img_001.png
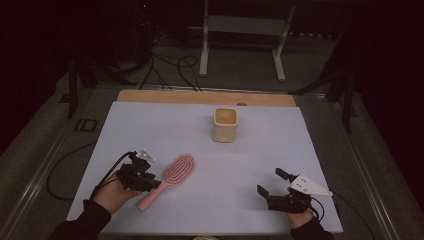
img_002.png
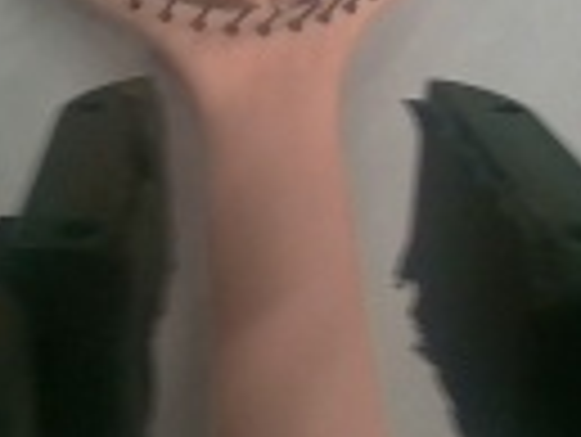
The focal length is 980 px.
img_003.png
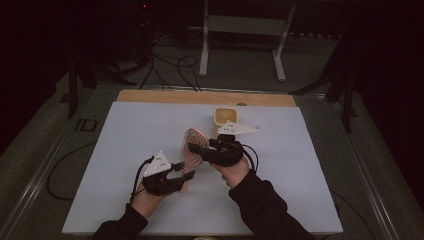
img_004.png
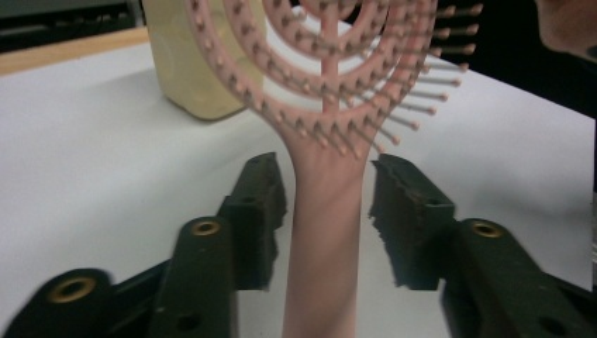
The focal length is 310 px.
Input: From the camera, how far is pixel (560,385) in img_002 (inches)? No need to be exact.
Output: Maybe 3 inches.
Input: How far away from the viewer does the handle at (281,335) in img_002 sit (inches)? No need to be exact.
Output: 5 inches from the camera.
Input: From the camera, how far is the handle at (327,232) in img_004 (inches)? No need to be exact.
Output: That's 3 inches.
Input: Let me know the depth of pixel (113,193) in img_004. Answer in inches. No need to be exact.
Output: Somewhere near 8 inches.
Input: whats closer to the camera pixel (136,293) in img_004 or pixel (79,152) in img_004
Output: Pixel (136,293) in img_004 is in front.
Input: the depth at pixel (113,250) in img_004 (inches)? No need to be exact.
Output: Roughly 7 inches from the viewpoint.
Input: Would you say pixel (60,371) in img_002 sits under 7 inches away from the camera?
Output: yes
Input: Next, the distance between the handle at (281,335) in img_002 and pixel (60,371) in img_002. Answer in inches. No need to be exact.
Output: Straight line: 2 inches.
